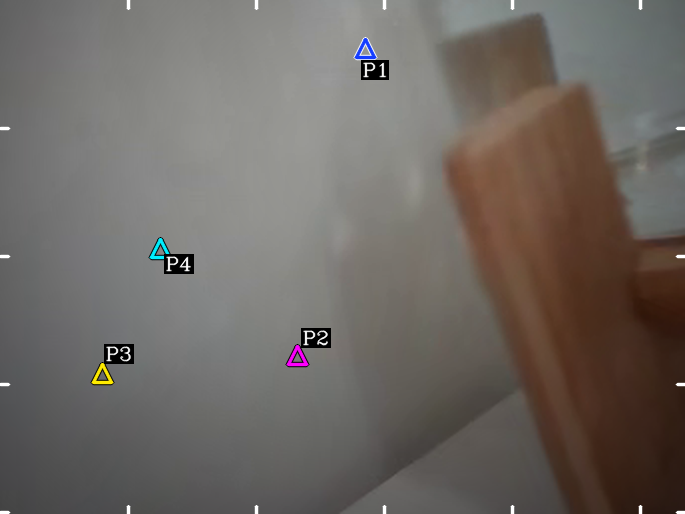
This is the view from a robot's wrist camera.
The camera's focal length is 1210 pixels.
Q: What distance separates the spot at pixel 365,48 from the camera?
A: 17.1 in
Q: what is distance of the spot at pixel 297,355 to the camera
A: 16.9 in
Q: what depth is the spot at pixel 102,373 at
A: 15.4 in
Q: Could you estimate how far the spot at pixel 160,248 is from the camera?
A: 15.7 in
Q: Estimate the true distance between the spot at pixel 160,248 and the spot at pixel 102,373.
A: 1.7 in
